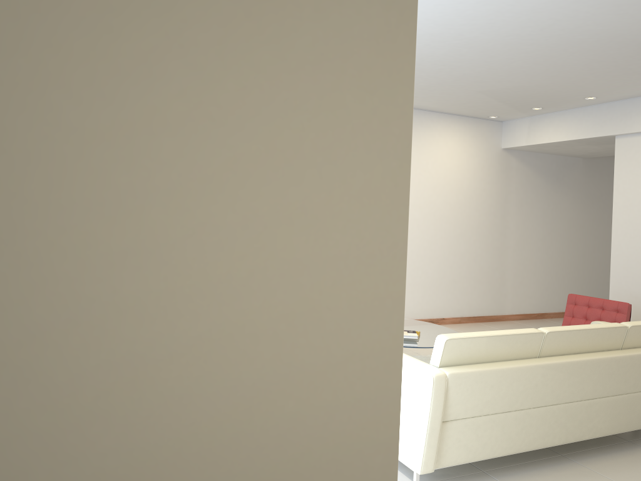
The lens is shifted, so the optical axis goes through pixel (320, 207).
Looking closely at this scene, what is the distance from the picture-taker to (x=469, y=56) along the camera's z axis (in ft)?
17.8

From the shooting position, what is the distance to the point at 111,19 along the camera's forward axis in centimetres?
85

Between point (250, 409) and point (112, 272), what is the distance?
332 millimetres

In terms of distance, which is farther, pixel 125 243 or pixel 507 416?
pixel 507 416

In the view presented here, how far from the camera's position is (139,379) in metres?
0.87

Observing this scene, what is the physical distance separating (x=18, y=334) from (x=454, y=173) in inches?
318

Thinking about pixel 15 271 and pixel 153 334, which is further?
pixel 153 334

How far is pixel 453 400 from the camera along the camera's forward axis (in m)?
3.10

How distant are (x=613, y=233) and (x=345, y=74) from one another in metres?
7.16

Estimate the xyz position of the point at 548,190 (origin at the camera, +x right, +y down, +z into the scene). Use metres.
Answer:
(3.84, -0.30, 9.32)

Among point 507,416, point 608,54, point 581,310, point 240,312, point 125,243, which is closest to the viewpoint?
point 125,243

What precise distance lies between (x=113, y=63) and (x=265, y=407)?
0.62 m

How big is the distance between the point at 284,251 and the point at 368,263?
0.17 m

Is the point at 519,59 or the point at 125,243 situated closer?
the point at 125,243

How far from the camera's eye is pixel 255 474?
955 millimetres

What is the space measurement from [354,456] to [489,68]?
5.46m

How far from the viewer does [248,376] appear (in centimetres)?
95

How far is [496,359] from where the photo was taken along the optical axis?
3319mm

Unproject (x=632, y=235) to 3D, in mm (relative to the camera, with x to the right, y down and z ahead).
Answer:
(3880, 341, 6889)

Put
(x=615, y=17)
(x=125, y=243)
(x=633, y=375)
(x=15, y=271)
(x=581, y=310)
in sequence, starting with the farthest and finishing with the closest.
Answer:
(x=581, y=310) > (x=615, y=17) > (x=633, y=375) > (x=125, y=243) > (x=15, y=271)

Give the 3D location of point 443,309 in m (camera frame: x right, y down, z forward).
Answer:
(1.86, 1.54, 8.39)

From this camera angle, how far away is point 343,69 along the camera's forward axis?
1024 millimetres

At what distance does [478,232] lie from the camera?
8669mm
